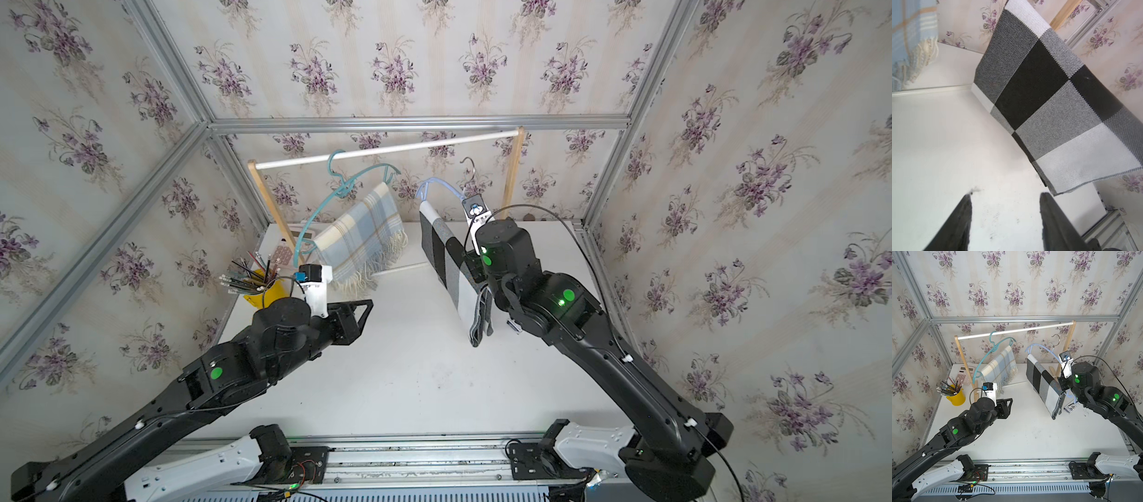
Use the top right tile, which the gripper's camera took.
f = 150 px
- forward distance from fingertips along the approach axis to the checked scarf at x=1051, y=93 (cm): 15.7
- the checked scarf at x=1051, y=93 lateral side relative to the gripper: right
